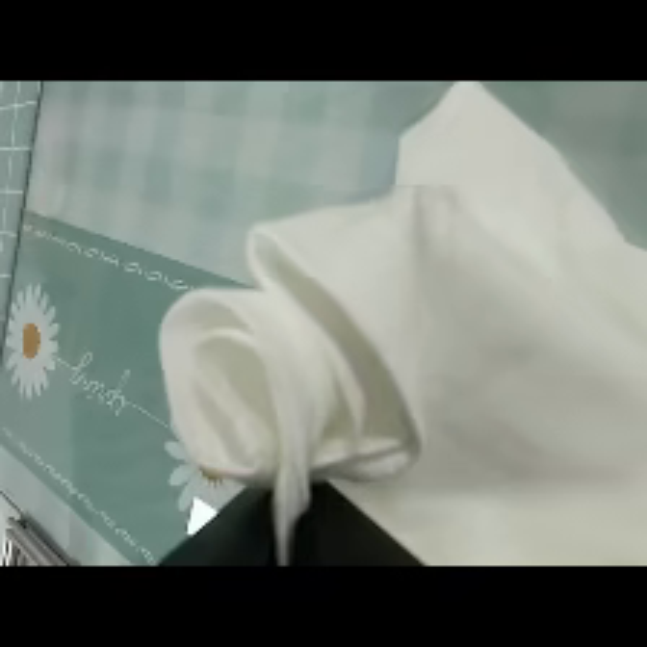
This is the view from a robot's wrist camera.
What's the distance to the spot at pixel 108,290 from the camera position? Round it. 0.64 meters
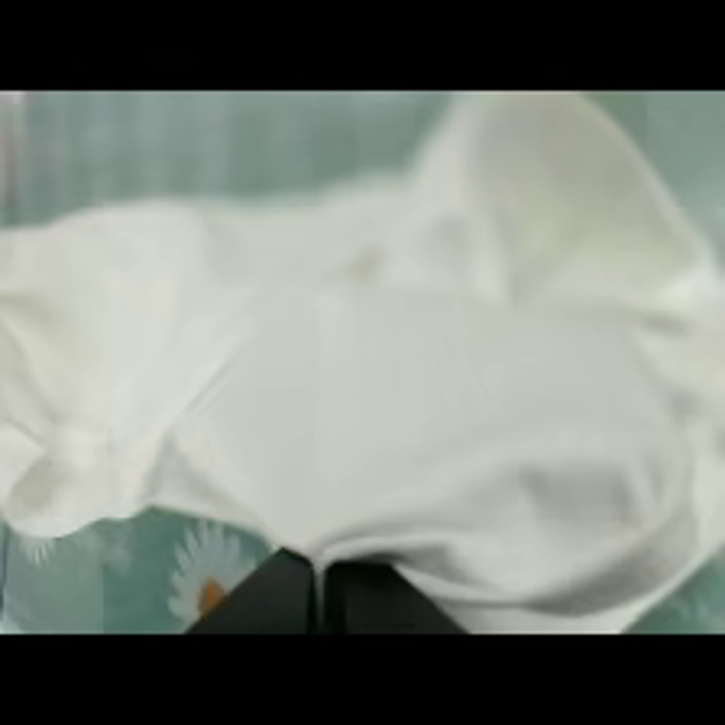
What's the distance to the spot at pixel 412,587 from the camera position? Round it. 0.15 meters
